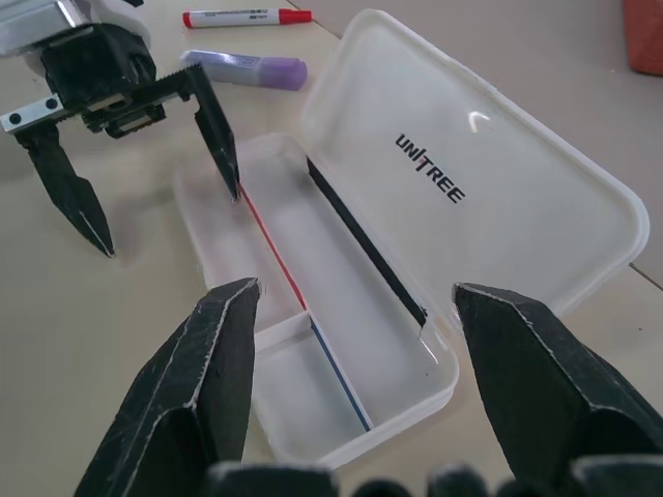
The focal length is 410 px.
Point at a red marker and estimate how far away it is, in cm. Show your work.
Pixel: (247, 18)
Opposite edges: (182, 20), (312, 16)
Size in pixels = √((312 − 182)² + (20 − 16)²) = 130 px
Real size ≈ 12.7 cm
Depth = focal length × real size ÷ size in pixels = 410 × 12.7 ÷ 130 = 40.1 cm
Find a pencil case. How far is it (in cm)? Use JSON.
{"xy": [488, 197], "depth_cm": 18.3}
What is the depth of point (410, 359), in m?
0.193
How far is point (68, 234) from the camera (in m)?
0.245
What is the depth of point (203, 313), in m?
0.076
